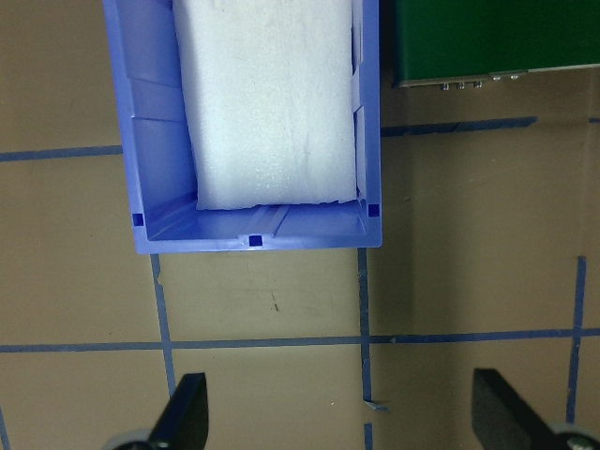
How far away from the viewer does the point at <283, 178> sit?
43.3 centimetres from the camera.
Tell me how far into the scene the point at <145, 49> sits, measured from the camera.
Approximately 35.7 centimetres.
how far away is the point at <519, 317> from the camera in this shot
Roughly 48.5 centimetres from the viewpoint.
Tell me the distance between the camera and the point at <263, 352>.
Depth: 51.3 centimetres.
